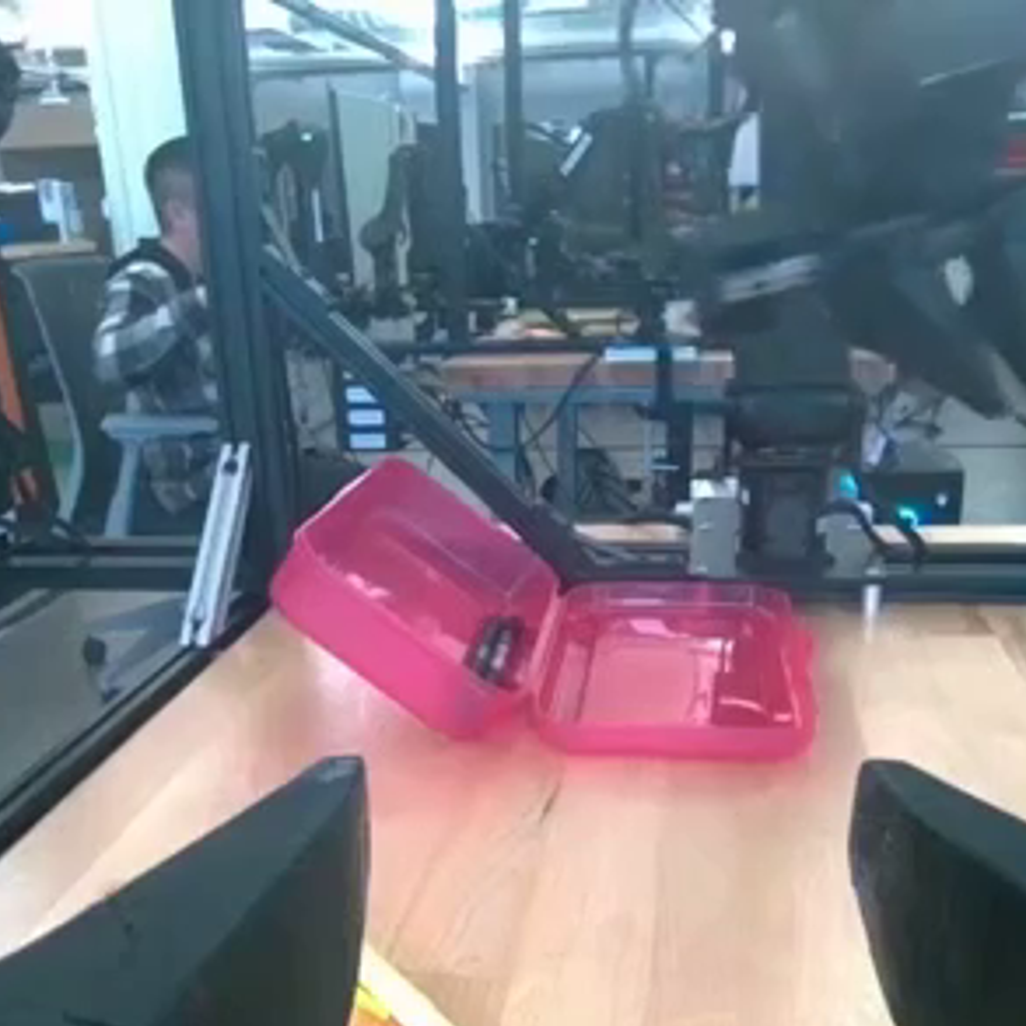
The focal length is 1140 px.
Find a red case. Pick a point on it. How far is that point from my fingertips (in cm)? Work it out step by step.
Where the fingertips would meet: pixel (617, 820), depth: about 10.9 cm
Red case: pixel (656, 667), depth: about 64.3 cm
Forward = object depth - fingertip depth = 64.3 - 10.9 = 53.4 cm
Right of the fingertips: about 7.4 cm
Down from the fingertips: about 0.4 cm
Distance = sqrt(forward^2 + right^2 + down^2) = sqrt(53.4^2 + 7.4^2 + 0.4^2) = 53.9 cm
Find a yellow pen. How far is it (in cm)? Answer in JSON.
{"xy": [390, 999], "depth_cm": 36.6}
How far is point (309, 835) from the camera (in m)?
0.087
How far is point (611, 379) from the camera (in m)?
1.974
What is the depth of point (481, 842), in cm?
47.6
